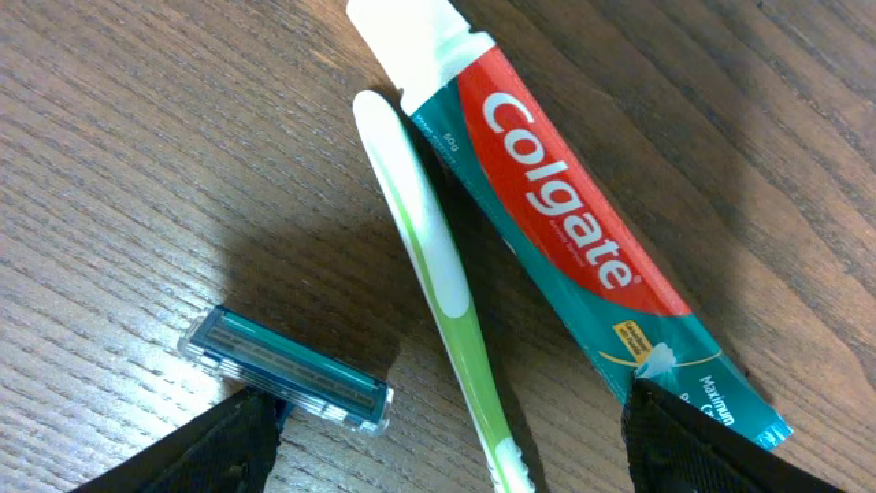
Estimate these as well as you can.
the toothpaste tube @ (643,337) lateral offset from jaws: right by 4.5 cm
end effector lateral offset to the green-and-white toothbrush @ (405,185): left by 0.7 cm
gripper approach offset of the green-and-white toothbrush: 1.9 cm
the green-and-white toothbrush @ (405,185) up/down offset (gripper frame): up by 4.3 cm
